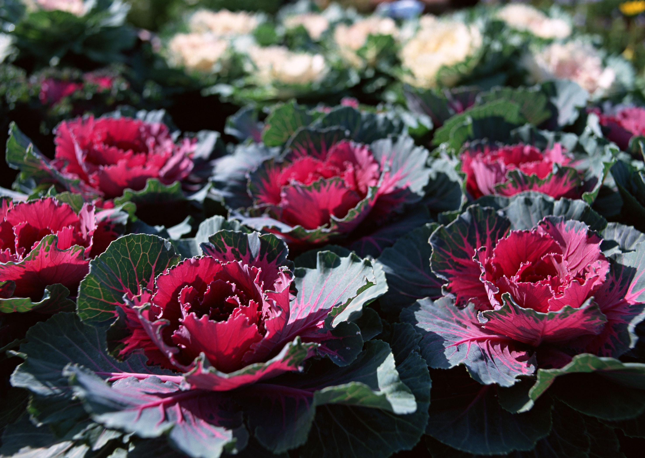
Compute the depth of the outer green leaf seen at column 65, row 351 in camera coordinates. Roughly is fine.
50 centimeters
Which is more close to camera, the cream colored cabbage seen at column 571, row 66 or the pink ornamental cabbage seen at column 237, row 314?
the pink ornamental cabbage
